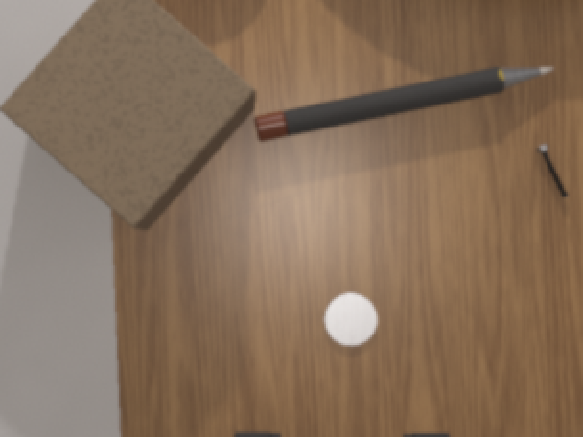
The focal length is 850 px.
> Tell me the distance from the viewpoint to the bolt near (553, 171).
About 37.9 cm
> Find the real distance, not the image one, between the marker near (392, 102) and the bolt near (553, 171).
About 7.8 cm
> Camera distance of the spot at (342, 81)?
About 37.9 cm
> The spot at (559, 330) vs the box near (131, 102), which is nearer the lens?
The box near (131, 102)
